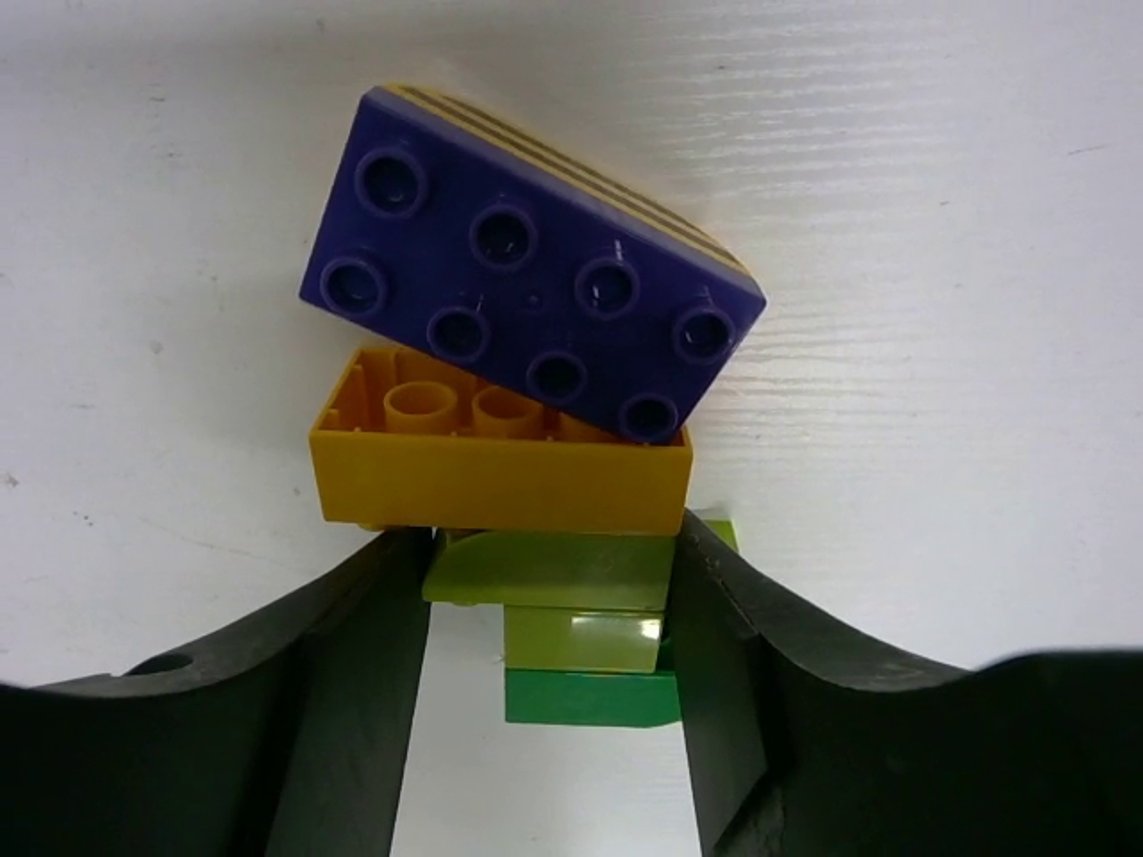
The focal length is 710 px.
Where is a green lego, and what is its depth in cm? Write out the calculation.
Location: (545, 638)
Edges: (505, 637), (658, 643)
Apparent size = sqrt((658 - 505)^2 + (643 - 637)^2) = 153 px
Physical size ≈ 3.1 cm
Distance from the camera = focal length * physical size / apparent size = 710 * 3.1 / 153 = 14.4 cm
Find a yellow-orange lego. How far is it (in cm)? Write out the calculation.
Location: (418, 445)
Edges: (311, 434), (690, 446)
Apparent size = sqrt((690 - 311)^2 + (446 - 434)^2) = 379 px
Physical size ≈ 6.1 cm
Distance from the camera = focal length * physical size / apparent size = 710 * 6.1 / 379 = 11.4 cm
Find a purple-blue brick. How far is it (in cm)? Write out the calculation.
Location: (458, 249)
Edges: (335, 182), (730, 351)
Apparent size = sqrt((730 - 335)^2 + (351 - 182)^2) = 430 px
Physical size ≈ 6.0 cm
Distance from the camera = focal length * physical size / apparent size = 710 * 6.0 / 430 = 9.9 cm
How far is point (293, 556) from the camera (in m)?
0.172
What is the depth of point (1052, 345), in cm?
14.0
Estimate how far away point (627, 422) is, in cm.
11.3
